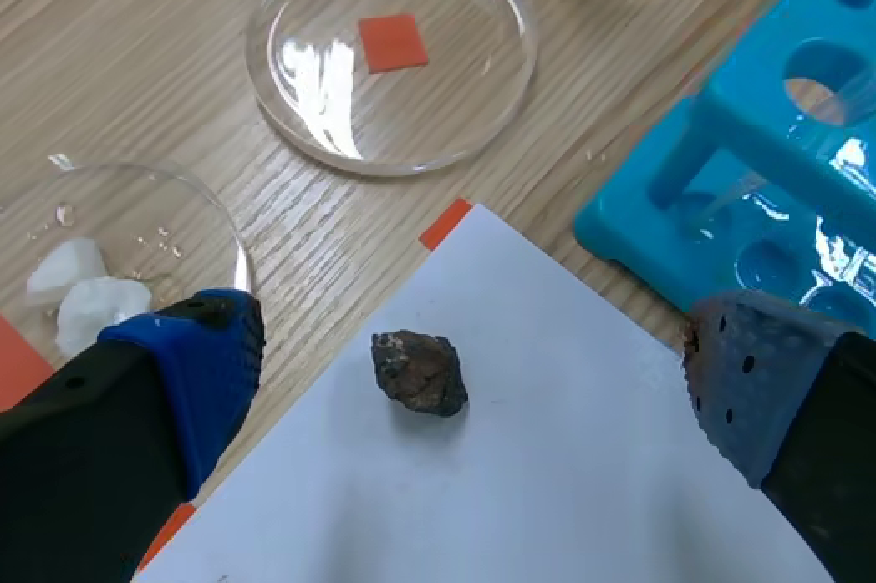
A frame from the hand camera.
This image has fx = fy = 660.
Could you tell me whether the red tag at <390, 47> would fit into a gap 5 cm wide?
yes

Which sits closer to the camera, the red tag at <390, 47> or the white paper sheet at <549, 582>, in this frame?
the white paper sheet

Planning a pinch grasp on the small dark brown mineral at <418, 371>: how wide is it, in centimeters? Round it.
2 cm

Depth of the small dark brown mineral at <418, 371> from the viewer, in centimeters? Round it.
16 cm

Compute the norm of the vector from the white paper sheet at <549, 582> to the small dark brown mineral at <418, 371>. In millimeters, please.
64 mm

